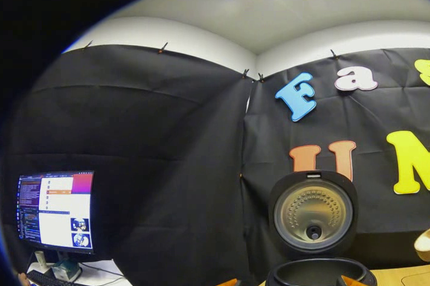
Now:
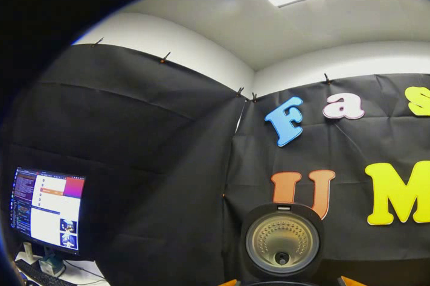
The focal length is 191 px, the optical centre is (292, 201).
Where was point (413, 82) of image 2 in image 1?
[420, 56]
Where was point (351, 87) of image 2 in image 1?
[359, 61]
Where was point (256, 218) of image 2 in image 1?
[284, 189]
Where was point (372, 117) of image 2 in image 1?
[386, 88]
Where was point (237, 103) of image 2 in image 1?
[244, 84]
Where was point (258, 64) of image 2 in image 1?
[259, 48]
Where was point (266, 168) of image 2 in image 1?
[282, 143]
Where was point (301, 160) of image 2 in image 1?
[319, 133]
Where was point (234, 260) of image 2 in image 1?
[257, 242]
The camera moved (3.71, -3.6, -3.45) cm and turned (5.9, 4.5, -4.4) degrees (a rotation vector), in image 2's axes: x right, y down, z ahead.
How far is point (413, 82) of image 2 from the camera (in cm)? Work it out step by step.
Match in image 1: (420, 56)
Lens distortion: too large to triangulate
Depth ≈ 70.7 cm
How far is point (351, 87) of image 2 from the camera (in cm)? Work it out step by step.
Match in image 1: (359, 61)
Lens distortion: too large to triangulate
Depth ≈ 89.2 cm
